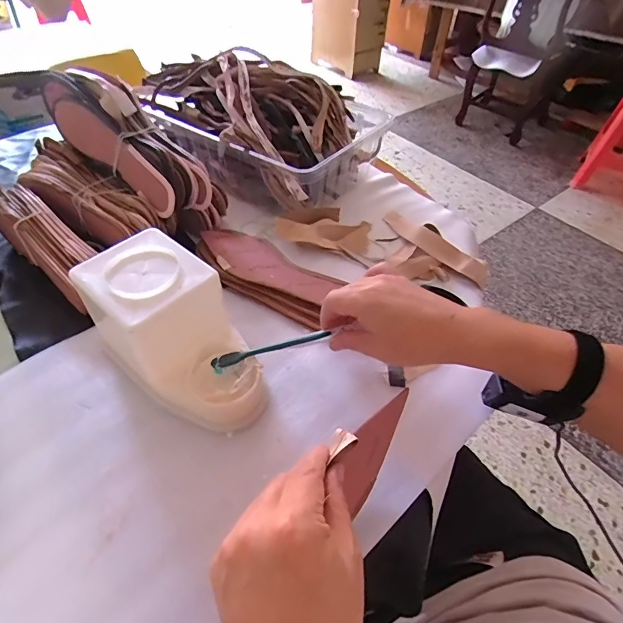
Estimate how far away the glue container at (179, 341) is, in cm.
40.0
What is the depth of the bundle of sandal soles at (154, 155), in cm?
56.7
